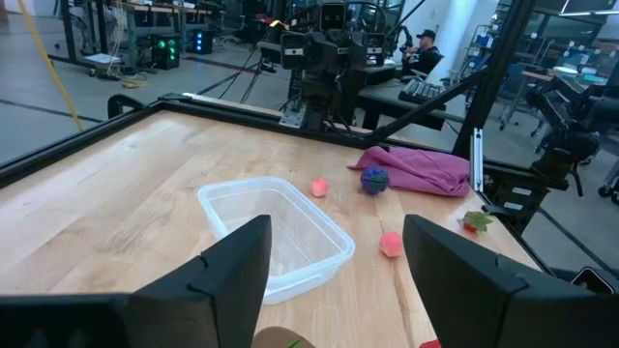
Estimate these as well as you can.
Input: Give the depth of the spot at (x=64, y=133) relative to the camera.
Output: approximately 2.09 metres
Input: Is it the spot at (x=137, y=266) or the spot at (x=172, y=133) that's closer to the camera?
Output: the spot at (x=137, y=266)
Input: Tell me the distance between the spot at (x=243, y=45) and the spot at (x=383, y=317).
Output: approximately 4.89 metres
